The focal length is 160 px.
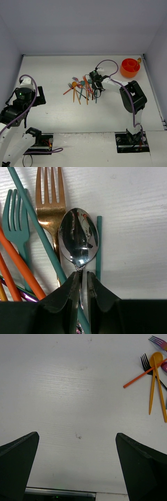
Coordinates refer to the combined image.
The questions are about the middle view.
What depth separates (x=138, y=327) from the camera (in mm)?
30

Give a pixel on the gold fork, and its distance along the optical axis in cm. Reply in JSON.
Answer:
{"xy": [50, 215], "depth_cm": 13.4}

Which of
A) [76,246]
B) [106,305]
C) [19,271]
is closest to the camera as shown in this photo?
[106,305]

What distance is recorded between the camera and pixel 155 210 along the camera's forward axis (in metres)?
0.14

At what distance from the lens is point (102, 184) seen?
0.14 meters

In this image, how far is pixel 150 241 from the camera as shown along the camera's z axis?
146 millimetres

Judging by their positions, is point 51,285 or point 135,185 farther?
point 51,285

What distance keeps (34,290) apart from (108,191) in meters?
0.11

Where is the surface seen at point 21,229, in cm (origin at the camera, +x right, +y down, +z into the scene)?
(-5.4, -1.8, 14.2)

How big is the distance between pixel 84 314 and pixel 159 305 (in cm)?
14.1

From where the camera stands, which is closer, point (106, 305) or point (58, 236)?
point (106, 305)

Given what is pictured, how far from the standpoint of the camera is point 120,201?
0.14 meters

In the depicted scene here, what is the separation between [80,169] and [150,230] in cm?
8.0

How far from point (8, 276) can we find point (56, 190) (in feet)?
0.29

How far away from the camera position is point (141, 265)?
5.92 inches

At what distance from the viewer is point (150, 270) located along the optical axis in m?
0.15

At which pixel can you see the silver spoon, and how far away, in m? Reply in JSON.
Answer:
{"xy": [78, 239], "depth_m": 0.126}

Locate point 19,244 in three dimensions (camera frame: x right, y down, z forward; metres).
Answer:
(-0.057, -0.006, 0.145)

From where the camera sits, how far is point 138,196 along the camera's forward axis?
0.14m
